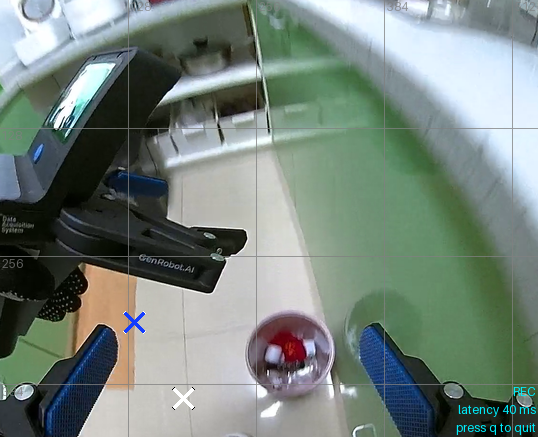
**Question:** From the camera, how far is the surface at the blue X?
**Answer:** About 91.7 centimetres.

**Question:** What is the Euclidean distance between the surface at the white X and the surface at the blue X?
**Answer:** About 33.3 centimetres.

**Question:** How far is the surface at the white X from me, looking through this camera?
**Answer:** About 74.6 centimetres.

